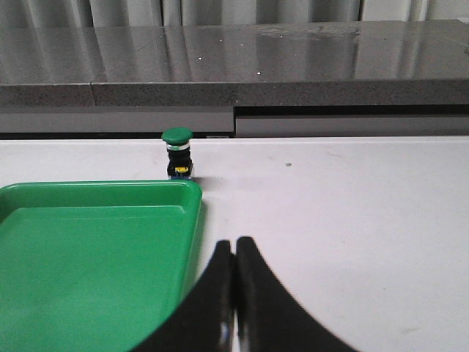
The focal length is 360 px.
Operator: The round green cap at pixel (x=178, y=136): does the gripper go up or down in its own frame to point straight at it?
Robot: down
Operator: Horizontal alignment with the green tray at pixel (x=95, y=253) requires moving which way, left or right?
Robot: left
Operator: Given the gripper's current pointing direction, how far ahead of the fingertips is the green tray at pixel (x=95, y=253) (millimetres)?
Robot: 220
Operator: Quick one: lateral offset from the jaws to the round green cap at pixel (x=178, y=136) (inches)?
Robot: left: 2.8
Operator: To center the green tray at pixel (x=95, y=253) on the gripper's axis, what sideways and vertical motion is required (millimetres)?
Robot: left: 145, then down: 143
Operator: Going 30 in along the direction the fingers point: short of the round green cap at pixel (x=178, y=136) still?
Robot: nope
